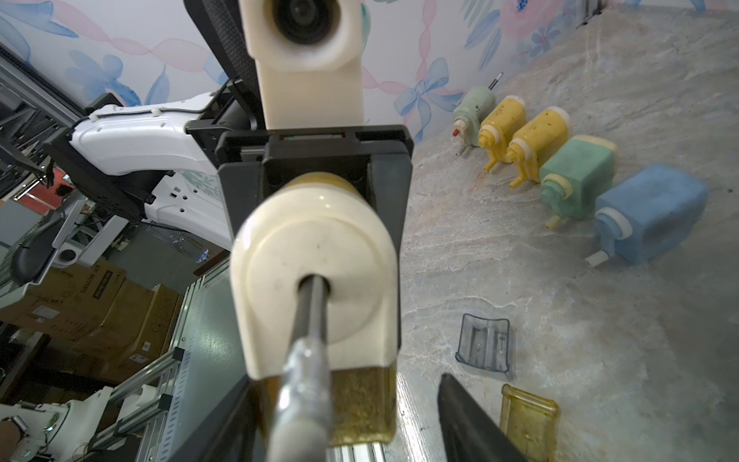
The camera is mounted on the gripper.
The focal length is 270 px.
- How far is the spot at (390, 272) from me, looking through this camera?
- The spot at (390, 272) appears at a camera distance of 0.071 metres.
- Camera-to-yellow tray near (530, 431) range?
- The yellow tray near (530, 431) is at a depth of 0.288 metres.
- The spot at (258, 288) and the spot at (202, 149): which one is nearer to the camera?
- Comparing the spot at (258, 288) with the spot at (202, 149), the nearer to the camera is the spot at (258, 288).
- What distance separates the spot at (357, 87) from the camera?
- The distance between the lens and the spot at (357, 87) is 0.115 metres.
